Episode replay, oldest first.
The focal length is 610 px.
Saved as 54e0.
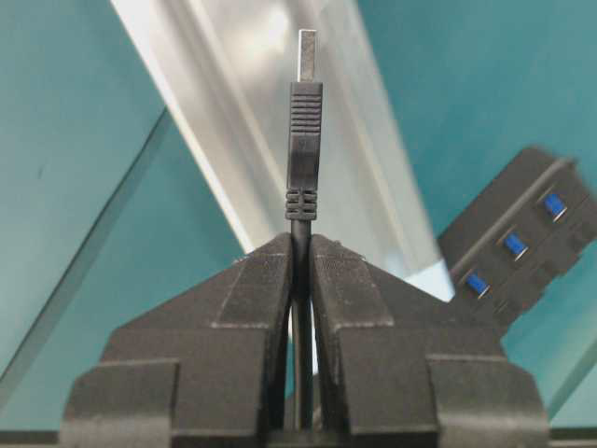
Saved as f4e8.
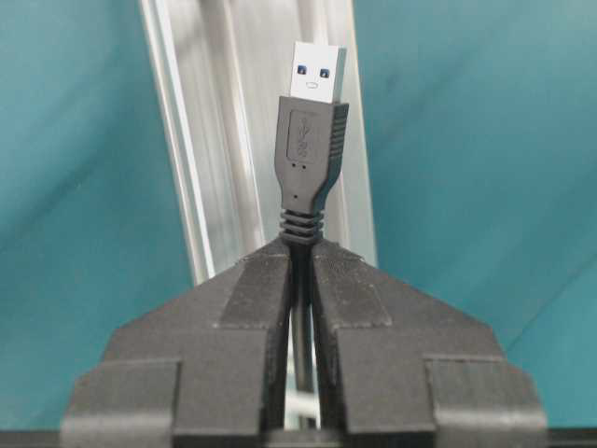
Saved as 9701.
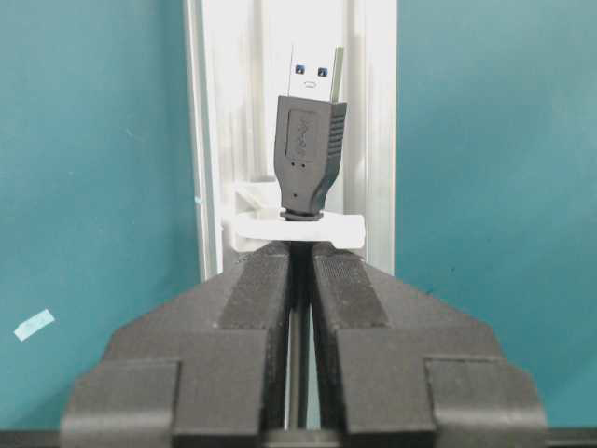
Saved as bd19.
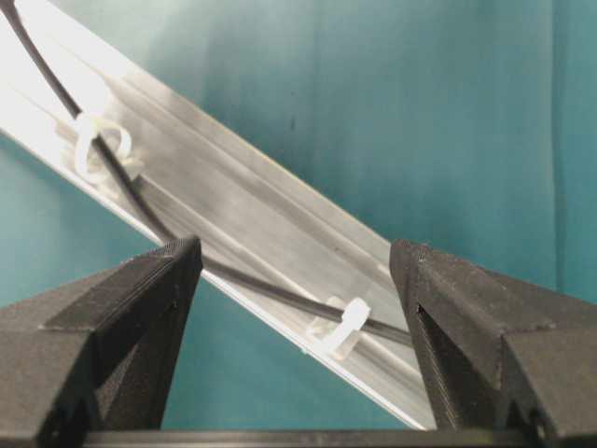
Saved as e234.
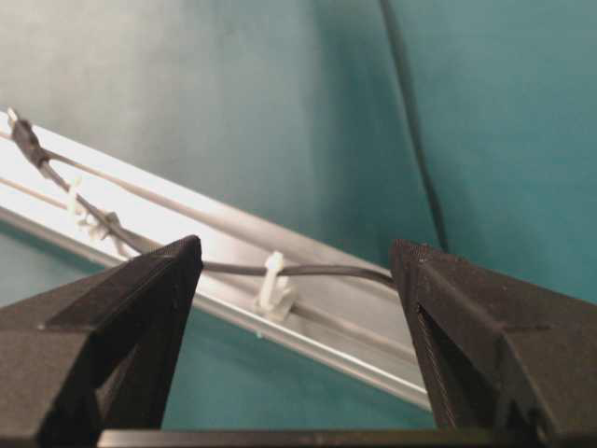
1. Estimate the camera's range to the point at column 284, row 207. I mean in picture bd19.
approx. 27.1 centimetres
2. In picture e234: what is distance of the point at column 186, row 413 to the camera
approx. 34.4 centimetres
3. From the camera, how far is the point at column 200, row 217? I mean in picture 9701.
approx. 19.3 centimetres
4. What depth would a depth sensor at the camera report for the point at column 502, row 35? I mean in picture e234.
approx. 48.9 centimetres
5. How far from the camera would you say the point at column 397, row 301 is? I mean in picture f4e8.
approx. 10.2 centimetres
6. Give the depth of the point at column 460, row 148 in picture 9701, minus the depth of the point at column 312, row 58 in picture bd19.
-8.6 centimetres
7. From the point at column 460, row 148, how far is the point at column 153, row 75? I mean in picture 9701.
approx. 11.7 centimetres
